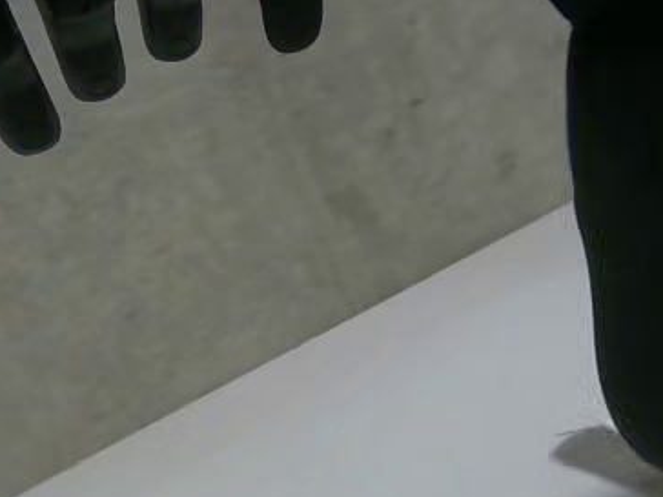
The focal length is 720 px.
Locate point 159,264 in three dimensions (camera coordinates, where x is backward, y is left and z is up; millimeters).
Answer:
(-659, 159, -16)

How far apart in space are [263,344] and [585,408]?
37.6cm

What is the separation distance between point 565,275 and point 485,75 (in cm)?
27.3

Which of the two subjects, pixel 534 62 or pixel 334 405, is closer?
pixel 334 405

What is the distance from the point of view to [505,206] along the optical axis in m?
0.78

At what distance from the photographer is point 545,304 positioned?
53.9 cm

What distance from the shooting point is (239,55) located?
0.68m

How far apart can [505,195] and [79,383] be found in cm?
47.3

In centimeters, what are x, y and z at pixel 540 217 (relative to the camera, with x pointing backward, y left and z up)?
(-79.2, -22.7, 3.2)

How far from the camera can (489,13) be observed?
0.77m

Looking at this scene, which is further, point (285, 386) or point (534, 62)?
point (534, 62)

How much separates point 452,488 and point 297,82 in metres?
0.45

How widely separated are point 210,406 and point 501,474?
1.151 feet

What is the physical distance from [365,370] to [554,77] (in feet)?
1.38

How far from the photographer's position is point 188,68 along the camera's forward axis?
0.66 metres

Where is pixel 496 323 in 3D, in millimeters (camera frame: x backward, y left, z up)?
(-543, -125, -57)

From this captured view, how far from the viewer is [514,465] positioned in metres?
0.35

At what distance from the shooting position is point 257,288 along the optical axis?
2.261 feet

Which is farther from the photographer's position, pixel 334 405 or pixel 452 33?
pixel 452 33

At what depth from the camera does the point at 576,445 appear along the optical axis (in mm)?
343

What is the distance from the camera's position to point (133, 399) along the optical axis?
65.2cm
